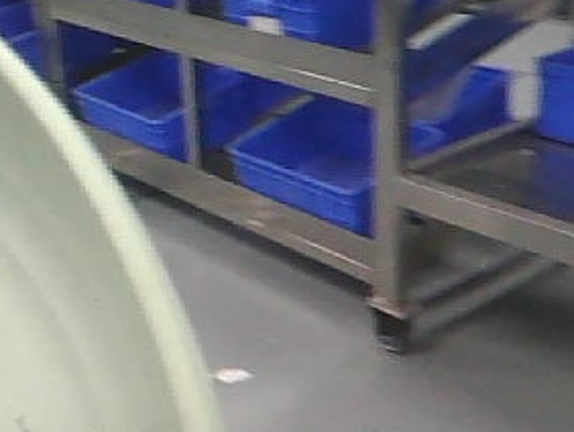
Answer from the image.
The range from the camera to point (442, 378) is 2.0 m.
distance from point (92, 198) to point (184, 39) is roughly 2.2 m
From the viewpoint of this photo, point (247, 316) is 2.2 m away.
